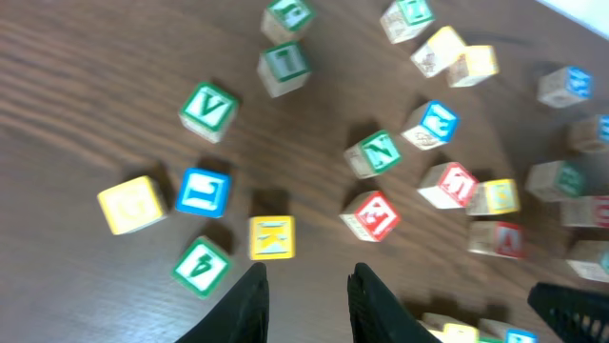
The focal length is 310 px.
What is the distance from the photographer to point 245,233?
9.71 inches

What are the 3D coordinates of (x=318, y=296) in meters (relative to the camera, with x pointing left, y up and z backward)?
(-0.009, -0.103, -0.254)

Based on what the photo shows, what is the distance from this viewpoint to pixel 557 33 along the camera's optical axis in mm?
377

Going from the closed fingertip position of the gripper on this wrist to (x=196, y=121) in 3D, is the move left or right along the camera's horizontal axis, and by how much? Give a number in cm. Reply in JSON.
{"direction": "left", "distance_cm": 7.8}

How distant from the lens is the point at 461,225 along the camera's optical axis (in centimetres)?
29.9

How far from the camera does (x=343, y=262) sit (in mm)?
264

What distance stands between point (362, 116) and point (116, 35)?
0.710 ft

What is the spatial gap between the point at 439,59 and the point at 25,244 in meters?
0.364

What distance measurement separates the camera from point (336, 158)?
10.89 inches

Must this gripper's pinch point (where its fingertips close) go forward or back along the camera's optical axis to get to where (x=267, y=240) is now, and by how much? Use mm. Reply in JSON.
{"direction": "forward", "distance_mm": 126}

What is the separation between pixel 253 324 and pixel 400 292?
0.230 metres

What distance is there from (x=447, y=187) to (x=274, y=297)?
17.2 centimetres

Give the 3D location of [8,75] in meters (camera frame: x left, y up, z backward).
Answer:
(0.216, 0.069, -0.221)

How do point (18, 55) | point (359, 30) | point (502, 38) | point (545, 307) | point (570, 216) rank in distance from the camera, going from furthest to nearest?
1. point (502, 38)
2. point (570, 216)
3. point (359, 30)
4. point (18, 55)
5. point (545, 307)

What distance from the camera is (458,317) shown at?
11.16 inches

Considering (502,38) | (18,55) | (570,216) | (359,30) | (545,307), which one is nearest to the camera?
(545,307)

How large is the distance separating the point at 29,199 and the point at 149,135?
9.0 centimetres

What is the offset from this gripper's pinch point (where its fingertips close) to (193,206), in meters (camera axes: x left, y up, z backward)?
(0.077, 0.010, -0.116)

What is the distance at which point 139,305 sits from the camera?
0.221 meters

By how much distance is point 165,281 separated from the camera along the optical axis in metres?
0.227

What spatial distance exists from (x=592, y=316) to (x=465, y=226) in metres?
0.125

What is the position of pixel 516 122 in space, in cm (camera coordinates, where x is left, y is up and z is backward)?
(-23.1, 5.4, -33.8)

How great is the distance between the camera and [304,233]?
25.9cm

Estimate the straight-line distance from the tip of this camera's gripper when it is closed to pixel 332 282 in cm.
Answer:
17.5

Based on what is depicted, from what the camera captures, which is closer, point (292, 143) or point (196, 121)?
point (196, 121)

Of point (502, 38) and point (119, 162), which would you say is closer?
point (119, 162)

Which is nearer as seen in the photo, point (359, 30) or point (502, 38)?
point (359, 30)
